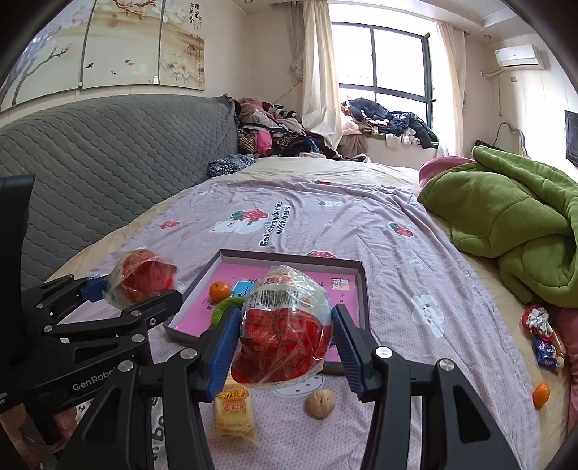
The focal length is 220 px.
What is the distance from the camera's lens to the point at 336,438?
17.6 centimetres

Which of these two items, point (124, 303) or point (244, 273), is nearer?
point (124, 303)

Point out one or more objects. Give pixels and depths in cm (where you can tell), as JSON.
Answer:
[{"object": "walnut", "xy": [320, 402], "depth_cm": 20.0}, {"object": "painted floral panel", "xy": [119, 43]}, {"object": "small orange fruit", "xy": [219, 291], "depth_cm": 36.2}, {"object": "yellow snack packet", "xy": [233, 408], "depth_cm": 18.9}]

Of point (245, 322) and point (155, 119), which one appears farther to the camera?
point (155, 119)

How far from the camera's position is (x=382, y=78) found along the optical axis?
2.288 metres

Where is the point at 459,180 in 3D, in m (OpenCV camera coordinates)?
(0.551, -0.233, 0.523)

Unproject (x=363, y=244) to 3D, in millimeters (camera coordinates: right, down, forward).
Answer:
(187, -21, 516)

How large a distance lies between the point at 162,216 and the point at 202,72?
1.535 metres

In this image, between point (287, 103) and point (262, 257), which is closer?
point (262, 257)

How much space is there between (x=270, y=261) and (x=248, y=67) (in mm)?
2878

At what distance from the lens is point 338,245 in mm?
520

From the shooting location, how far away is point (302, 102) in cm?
215.7

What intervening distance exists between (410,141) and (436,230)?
2.382 m

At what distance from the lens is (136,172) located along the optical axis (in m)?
0.754

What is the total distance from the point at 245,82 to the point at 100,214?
2378 mm

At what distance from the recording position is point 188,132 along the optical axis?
1.070 m

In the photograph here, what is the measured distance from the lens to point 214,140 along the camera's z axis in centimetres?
132.7

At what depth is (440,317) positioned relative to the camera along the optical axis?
305 mm
